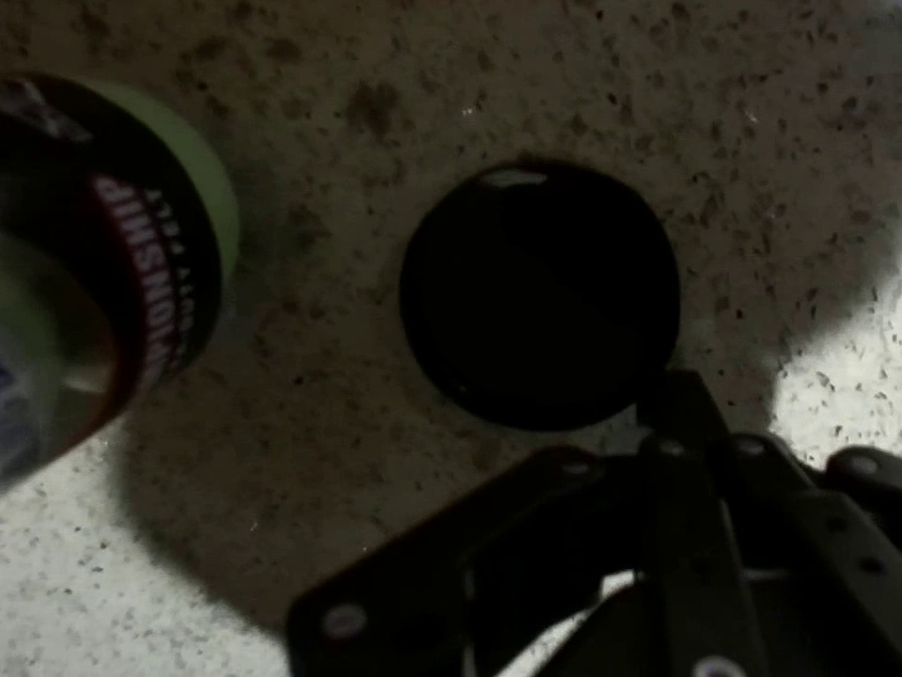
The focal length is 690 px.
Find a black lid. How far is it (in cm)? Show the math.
Position in the image: (537, 297)
Endpoints: (399, 295), (679, 295)
Size in pixels = 679 - 399 = 280 px
Physical size ≈ 7.6 cm
Distance = focal length · physical size / size in pixels = 690 · 7.6 / 280 = 18.7 cm
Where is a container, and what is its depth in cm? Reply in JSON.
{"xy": [150, 274], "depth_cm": 13.4}
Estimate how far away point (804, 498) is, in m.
0.103
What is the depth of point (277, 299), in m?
0.204
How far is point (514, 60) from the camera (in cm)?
17.2
